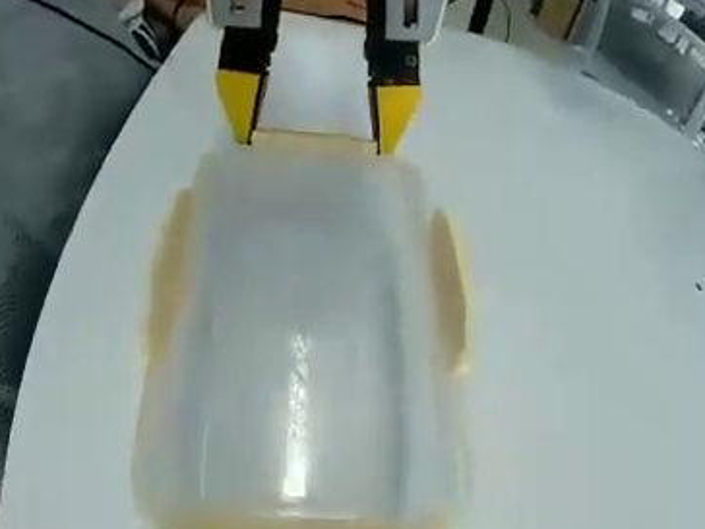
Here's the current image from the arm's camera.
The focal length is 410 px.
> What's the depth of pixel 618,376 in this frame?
about 0.239 m
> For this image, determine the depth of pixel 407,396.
about 0.182 m
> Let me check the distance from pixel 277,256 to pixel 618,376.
about 0.245 m
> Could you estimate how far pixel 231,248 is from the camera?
about 0.208 m
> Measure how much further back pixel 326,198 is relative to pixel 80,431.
about 0.086 m
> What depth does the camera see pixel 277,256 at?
about 0.210 m
